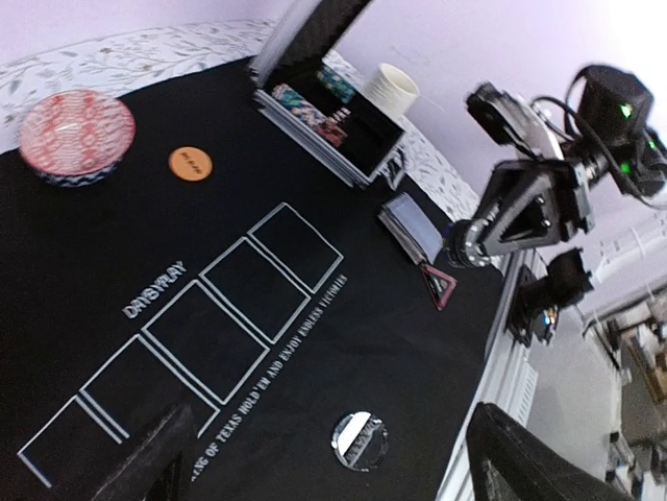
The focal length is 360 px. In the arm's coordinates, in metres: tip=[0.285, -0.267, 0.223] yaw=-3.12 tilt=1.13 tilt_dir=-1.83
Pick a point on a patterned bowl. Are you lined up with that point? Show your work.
Patterned bowl: at (77, 133)
Where the gripper would land, going straight down: (197, 440)
Offset right in the image ≈ -0.197 m
Offset up in the image ≈ 0.259 m
Image right, in the arm's axes = (cos(yaw), sin(yaw)) = (cos(-3.12), sin(-3.12)) = (-1.000, -0.022)
Image up, in the arm's axes = (-sin(yaw), cos(yaw)) = (0.022, -1.000)
Move = offset right × image right + offset up × image up = -0.197 × (-1.000, -0.022) + 0.259 × (0.022, -1.000) = (0.203, -0.255) m
Goal = tip + move = (0.285, -0.267) + (0.203, -0.255) = (0.488, -0.522) m
Distance to move = √(0.203² + (-0.255)²) = 0.326 m
Lined up (within 0.02 m)? 0.326 ≥ 0.02, so no
